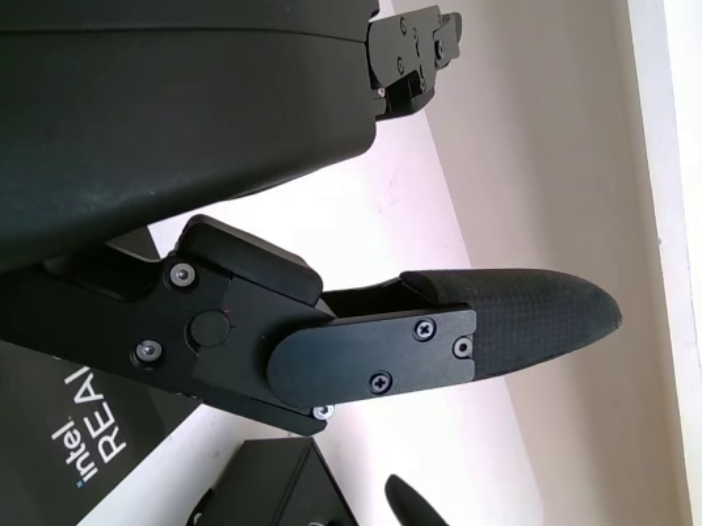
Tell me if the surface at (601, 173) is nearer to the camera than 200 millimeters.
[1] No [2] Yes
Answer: [1] No
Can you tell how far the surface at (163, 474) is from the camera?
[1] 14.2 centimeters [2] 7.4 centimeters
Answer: [1] 14.2 centimeters
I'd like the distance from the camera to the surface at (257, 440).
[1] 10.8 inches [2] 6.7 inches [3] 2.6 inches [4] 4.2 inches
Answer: [2] 6.7 inches
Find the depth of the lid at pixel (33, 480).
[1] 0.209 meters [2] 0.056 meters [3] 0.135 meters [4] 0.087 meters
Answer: [4] 0.087 meters
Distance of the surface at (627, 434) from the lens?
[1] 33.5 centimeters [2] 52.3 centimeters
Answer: [2] 52.3 centimeters
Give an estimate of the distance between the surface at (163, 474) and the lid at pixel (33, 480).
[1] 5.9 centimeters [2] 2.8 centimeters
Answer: [1] 5.9 centimeters
